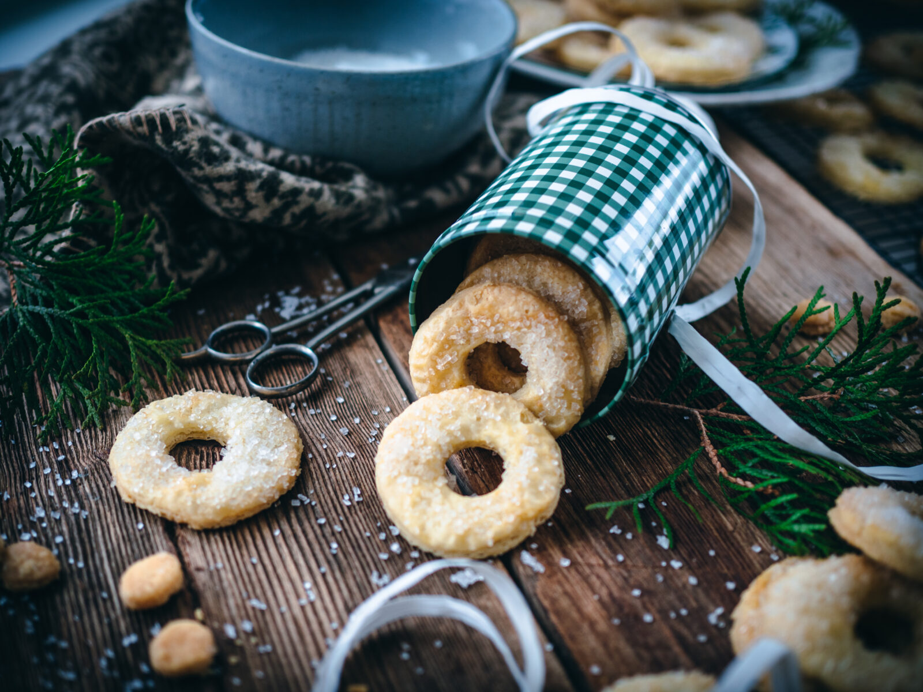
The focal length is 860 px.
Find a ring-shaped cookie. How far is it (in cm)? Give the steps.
Location: (229, 477)
Endpoints: (109, 464), (301, 450)
Apparent size = sqrt((301 - 109)^2 + (464 - 450)^2) = 193 px
Real size: about 5.9 cm
Depth = focal length * real size / apparent size = 860 * 5.9 / 193 = 26.3 cm
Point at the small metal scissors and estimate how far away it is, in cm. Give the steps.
Location: (307, 350)
Endpoints: (180, 359), (413, 276)
Apparent size = sqrt((413 - 180)^2 + (359 - 276)^2) = 247 px
Real size: about 9.0 cm
Depth = focal length * real size / apparent size = 860 * 9.0 / 247 = 31.3 cm
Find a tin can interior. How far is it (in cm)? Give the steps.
Location: (450, 276)
Endpoints: (421, 261), (627, 383)
Apparent size = sqrt((627 - 421)^2 + (383 - 261)^2) = 239 px
Real size: about 8.5 cm
Depth = focal length * real size / apparent size = 860 * 8.5 / 239 = 30.6 cm
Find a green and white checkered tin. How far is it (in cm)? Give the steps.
Location: (601, 216)
Endpoints: (413, 285), (728, 172)
Apparent size = sqrt((728 - 413)^2 + (285 - 172)^2) = 335 px
Real size: about 10.5 cm
Depth = focal length * real size / apparent size = 860 * 10.5 / 335 = 27.0 cm
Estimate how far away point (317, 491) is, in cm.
26.9
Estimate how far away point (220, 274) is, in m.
0.337
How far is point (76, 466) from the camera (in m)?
0.270
